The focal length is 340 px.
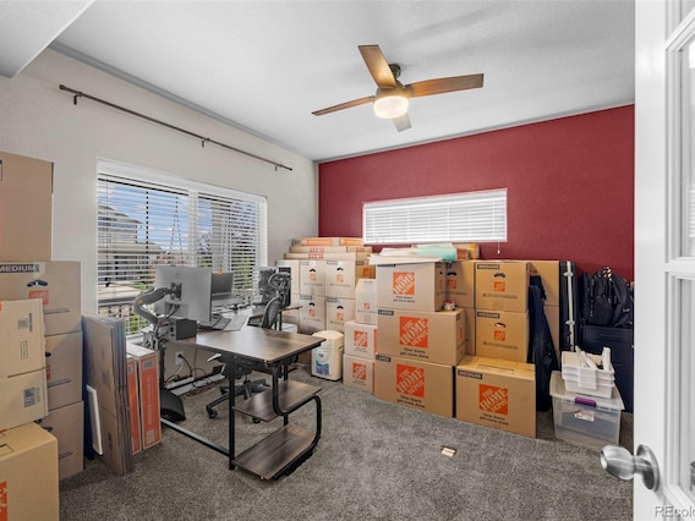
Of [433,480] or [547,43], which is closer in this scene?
[433,480]

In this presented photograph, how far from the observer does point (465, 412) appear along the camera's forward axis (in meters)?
2.70

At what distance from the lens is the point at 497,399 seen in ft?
8.49

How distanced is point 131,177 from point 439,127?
3154 millimetres

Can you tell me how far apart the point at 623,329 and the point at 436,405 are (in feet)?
5.88

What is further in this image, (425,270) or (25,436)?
(425,270)

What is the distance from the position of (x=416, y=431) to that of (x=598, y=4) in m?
2.97

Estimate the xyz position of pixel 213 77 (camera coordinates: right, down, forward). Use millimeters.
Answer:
(-1106, -1508, 2774)

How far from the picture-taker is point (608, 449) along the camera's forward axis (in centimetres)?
59

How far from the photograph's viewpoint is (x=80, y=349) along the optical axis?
6.69 feet

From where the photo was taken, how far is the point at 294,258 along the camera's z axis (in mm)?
4445

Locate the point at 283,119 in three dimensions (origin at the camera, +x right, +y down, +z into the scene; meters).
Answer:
(-0.69, -1.51, 3.61)

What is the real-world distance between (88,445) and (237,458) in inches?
37.8

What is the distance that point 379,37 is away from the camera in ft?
7.52

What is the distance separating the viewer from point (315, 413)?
109 inches

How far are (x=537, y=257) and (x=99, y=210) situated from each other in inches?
165

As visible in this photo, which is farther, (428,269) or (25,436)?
(428,269)

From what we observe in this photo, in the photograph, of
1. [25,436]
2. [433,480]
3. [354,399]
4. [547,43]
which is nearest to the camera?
[25,436]

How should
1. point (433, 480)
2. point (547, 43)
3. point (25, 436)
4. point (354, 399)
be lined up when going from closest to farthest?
point (25, 436) → point (433, 480) → point (547, 43) → point (354, 399)

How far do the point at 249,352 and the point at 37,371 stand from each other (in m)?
1.07

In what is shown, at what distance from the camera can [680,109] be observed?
1.80 ft

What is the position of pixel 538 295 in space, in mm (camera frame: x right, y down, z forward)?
(1729, 315, 3102)

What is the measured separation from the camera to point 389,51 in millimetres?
2463
